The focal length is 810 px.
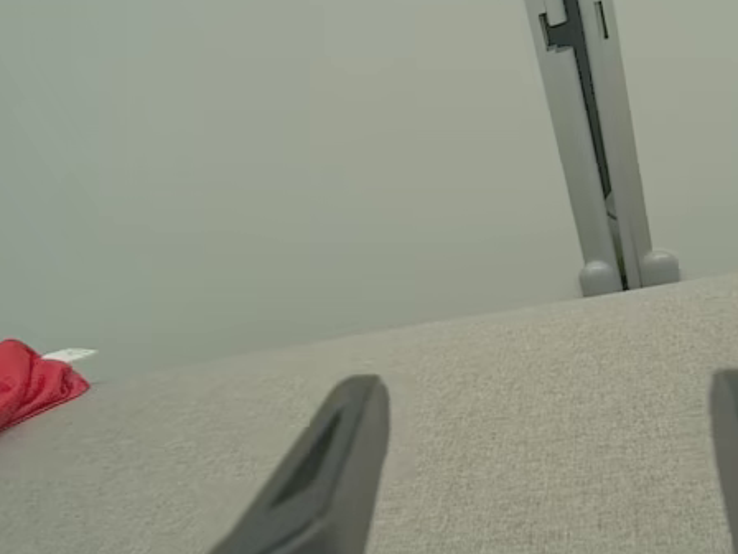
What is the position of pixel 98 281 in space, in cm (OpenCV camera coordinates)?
(-32.7, 0.8, 107.5)

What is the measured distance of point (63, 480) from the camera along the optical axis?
0.49 meters

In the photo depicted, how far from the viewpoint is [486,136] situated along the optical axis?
2.847 feet

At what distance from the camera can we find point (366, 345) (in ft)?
1.81

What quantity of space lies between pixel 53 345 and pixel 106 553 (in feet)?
2.57

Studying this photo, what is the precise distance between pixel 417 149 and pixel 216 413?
1.529 ft

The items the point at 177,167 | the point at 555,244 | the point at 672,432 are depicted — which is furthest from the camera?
the point at 177,167

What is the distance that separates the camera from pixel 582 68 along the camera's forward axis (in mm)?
820

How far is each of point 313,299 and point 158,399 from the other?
0.45 m

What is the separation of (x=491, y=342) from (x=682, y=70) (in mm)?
449

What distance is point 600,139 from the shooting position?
845mm

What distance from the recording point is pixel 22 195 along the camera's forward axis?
1.05 m

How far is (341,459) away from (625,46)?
783mm

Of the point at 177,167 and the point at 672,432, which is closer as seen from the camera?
the point at 672,432

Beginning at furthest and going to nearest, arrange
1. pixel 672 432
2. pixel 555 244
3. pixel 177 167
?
pixel 177 167 → pixel 555 244 → pixel 672 432

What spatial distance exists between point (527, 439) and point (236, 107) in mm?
652

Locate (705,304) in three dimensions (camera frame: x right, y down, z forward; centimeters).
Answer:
(19.5, 1.5, 44.8)

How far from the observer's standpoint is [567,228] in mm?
885

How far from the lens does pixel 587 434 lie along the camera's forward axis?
35.7 centimetres

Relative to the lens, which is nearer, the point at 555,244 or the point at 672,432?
the point at 672,432

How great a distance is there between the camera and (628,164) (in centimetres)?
83.6

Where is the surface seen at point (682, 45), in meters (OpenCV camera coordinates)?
(0.306, -0.228, 0.771)
